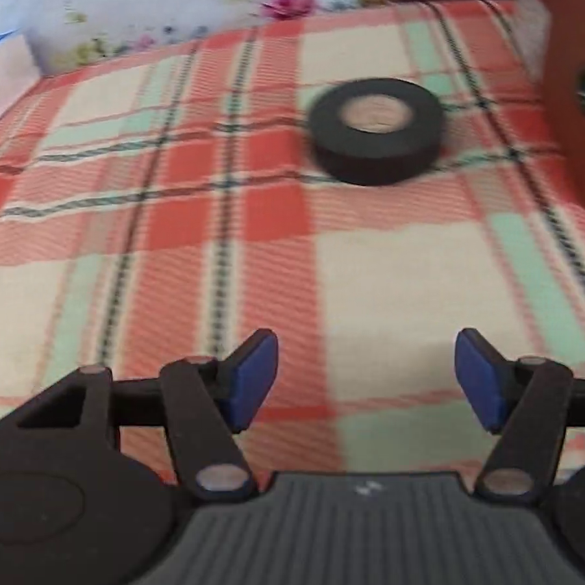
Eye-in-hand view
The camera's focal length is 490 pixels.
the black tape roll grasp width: 6.9 centimetres
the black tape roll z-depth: 24.6 centimetres
